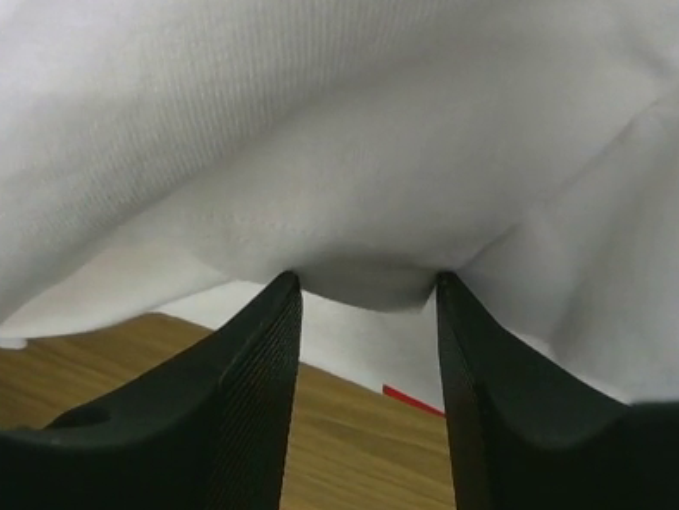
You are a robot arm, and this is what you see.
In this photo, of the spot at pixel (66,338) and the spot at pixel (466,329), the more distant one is the spot at pixel (66,338).
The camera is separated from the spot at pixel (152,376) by 9.5 cm.
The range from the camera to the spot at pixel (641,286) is 12.5 cm.
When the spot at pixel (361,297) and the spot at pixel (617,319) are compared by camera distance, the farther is the spot at pixel (361,297).
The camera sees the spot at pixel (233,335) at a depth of 11.0 cm.
